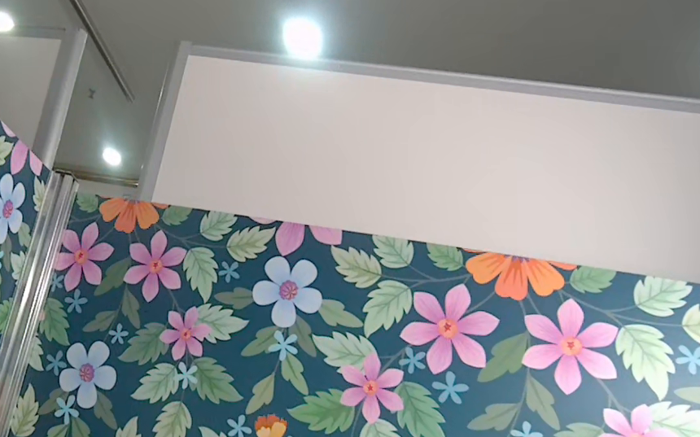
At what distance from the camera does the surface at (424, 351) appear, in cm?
72.3 cm
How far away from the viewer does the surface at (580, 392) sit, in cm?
72.0 cm
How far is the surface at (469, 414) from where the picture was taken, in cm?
70.4 cm
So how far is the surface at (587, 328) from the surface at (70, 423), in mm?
646 mm
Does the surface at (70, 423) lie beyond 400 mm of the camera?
yes
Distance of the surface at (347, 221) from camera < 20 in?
no
